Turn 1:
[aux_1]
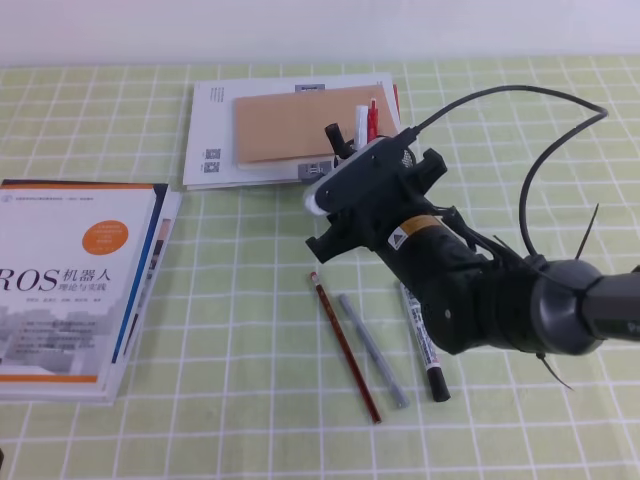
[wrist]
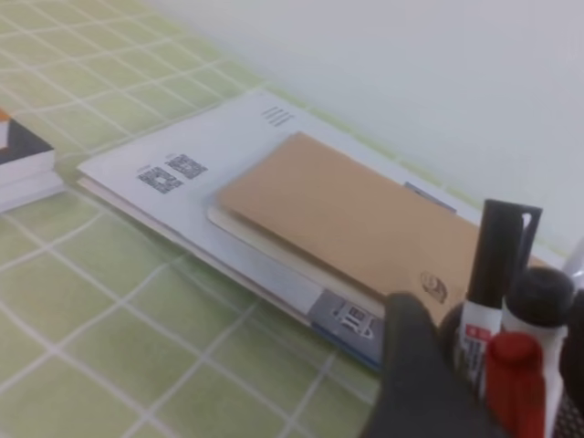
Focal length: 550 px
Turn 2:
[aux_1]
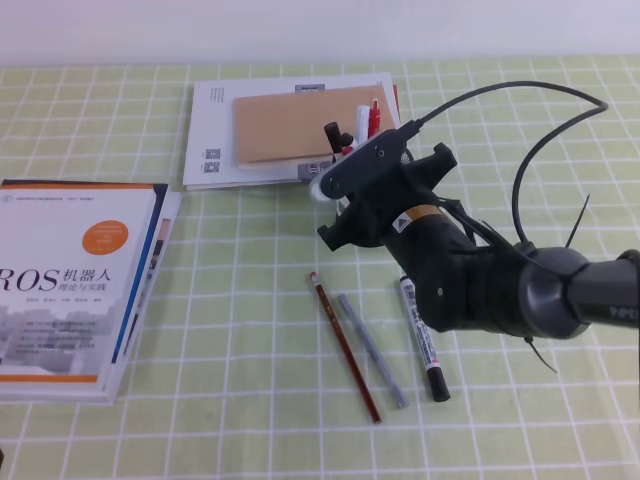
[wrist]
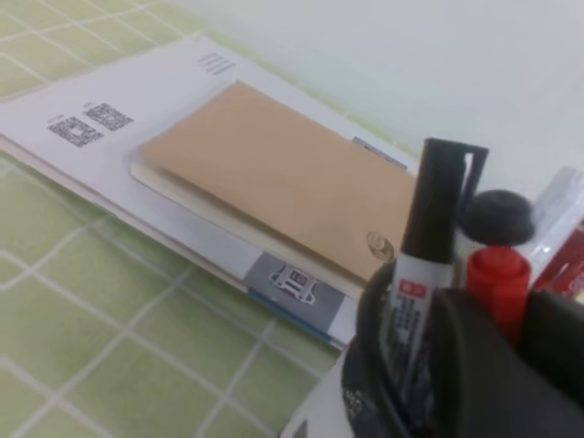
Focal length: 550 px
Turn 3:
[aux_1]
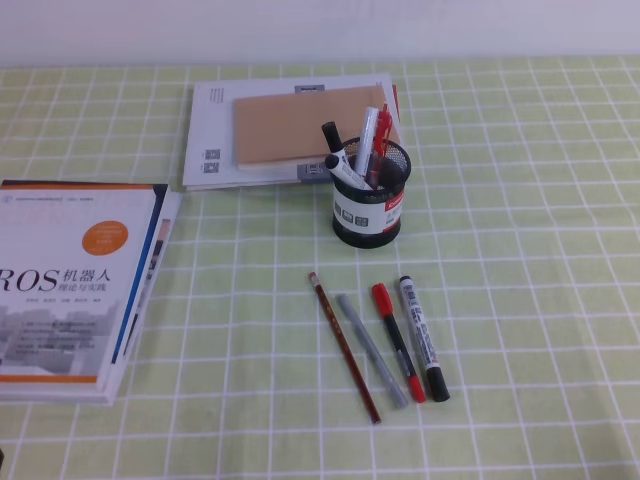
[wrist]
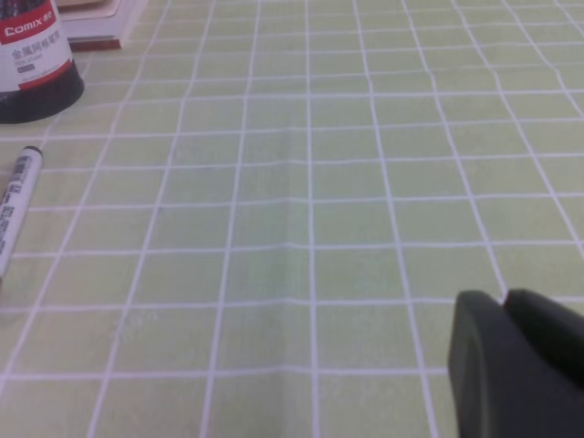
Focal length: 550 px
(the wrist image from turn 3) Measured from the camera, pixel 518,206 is 319 mm away.
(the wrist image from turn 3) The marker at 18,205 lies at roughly 326 mm from the camera.
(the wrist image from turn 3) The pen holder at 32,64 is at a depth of 393 mm.
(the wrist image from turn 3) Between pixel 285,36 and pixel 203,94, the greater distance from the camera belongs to pixel 285,36.
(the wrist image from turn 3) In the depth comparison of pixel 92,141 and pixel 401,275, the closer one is pixel 401,275.
